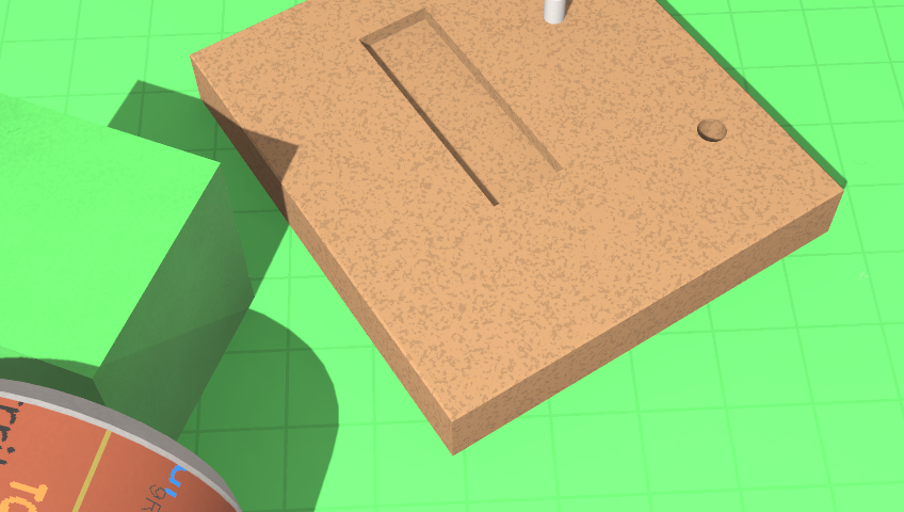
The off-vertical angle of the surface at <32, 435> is 79°.
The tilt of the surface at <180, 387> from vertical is 0°.
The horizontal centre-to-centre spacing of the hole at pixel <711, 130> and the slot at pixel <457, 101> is 6 cm.
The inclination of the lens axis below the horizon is 57°.
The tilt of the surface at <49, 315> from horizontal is 0°.
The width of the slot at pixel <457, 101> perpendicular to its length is 2 cm.
